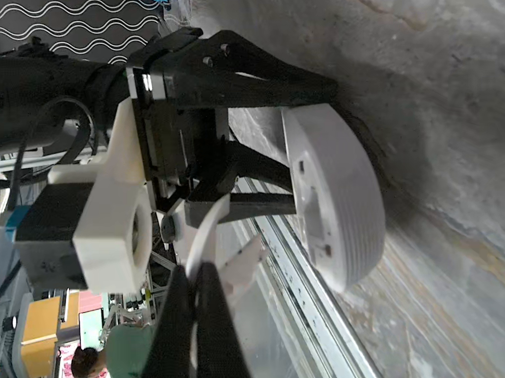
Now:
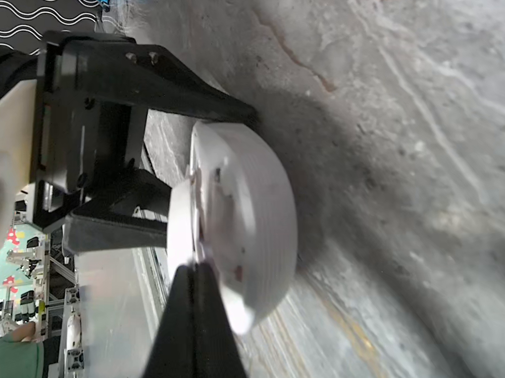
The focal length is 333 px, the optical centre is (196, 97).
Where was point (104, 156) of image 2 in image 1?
[197, 137]
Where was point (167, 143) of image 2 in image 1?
[252, 118]
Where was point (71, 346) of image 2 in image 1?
hidden
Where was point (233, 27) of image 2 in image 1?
out of view
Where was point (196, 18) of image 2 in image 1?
out of view
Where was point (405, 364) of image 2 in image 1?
out of view
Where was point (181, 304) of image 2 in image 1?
on the gripper
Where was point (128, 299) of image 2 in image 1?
hidden
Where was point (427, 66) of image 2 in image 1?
out of view
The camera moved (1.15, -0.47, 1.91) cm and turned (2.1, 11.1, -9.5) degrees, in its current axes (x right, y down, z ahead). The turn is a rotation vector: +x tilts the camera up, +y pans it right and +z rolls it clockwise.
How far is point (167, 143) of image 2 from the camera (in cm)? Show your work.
Same point in image 1: (252, 118)
Lens distortion: small
Without the rotation = (252, 118) rotated by (-2.1, -11.1, 9.5) degrees = (182, 133)
Shift in x = 182 − 167 = 15 px
Pixels from centre = 182 − 196 = -14 px
Depth = (focal length × move right − pixels from centre × move ahead) ÷ shift = (333 × 1.15 − (-14) × 1.91) ÷ 15 = (382.95 − (-26.74)) ÷ 15 = 409.69 ÷ 15 = 27.3 cm
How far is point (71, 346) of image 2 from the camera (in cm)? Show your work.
Same point in image 1: hidden, so can't triangulate
Depth ≈ 62.8 cm
